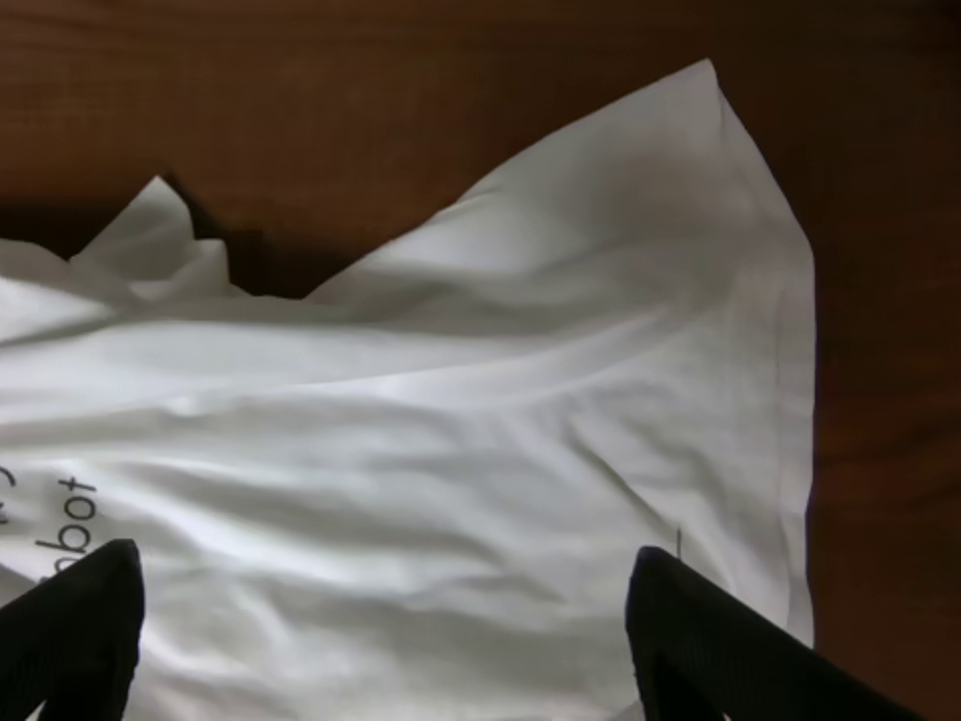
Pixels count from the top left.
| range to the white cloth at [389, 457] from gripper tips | 7.0 in |
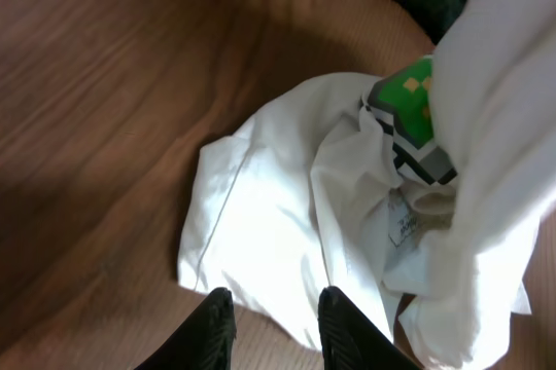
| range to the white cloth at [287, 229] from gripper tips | 4.3 in |
